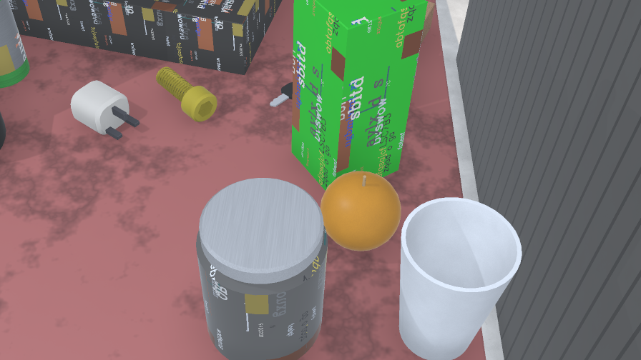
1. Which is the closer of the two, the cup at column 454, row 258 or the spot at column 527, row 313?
The cup at column 454, row 258.
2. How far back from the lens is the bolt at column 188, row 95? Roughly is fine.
67 cm.
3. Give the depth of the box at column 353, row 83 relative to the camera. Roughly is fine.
53 cm.
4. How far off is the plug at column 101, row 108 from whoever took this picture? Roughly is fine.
64 cm.
